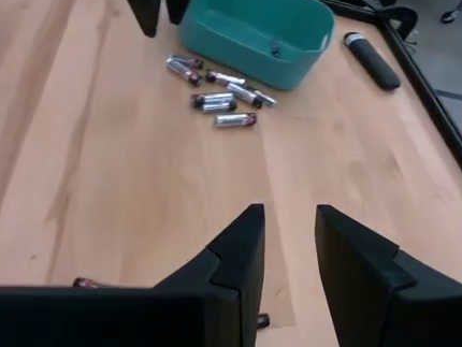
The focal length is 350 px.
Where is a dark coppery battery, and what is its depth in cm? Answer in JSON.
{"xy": [231, 119], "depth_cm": 39.9}
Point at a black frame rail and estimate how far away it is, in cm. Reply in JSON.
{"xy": [356, 6], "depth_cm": 69.7}
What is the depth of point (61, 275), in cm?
25.5
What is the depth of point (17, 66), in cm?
36.2
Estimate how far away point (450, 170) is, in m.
0.486
